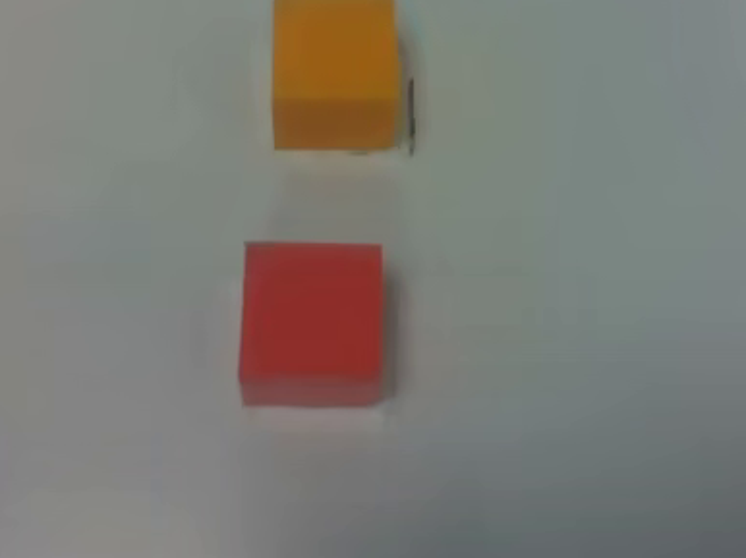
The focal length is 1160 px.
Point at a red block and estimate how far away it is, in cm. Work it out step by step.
Position in the image: (314, 323)
Edges: (311, 408), (314, 244)
Size in pixels = √((314 - 311)² + (408 - 244)²) = 164 px
Actual size ≈ 5.0 cm
Depth = focal length × actual size / size in pixels = 1160 × 5.0 / 164 = 35.4 cm
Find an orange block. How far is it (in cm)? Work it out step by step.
Position in the image: (333, 68)
Edges: (273, 71), (401, 71)
Size in pixels = 401 - 273 = 128 px
Actual size ≈ 4.0 cm
Depth = focal length × actual size / size in pixels = 1160 × 4.0 / 128 = 36.2 cm
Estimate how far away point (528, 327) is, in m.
0.369
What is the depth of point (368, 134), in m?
0.382
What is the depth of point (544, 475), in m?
0.349
